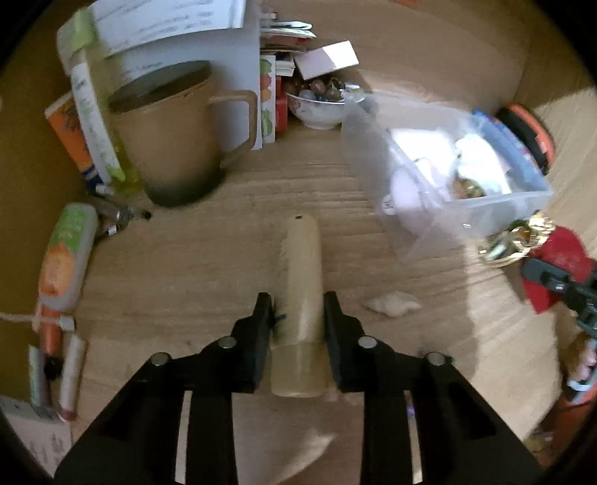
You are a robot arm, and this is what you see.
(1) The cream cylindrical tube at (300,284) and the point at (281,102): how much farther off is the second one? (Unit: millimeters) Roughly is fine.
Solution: 99mm
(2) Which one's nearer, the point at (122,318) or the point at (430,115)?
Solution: the point at (122,318)
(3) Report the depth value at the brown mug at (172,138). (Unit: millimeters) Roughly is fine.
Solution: 132mm
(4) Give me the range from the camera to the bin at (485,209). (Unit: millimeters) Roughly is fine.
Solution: 122mm
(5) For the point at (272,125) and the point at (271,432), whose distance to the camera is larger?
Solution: the point at (272,125)
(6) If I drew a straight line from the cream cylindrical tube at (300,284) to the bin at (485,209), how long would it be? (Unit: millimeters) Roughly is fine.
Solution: 140mm
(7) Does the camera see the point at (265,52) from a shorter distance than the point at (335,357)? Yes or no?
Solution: no
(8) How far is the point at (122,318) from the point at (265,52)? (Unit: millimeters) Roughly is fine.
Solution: 261mm
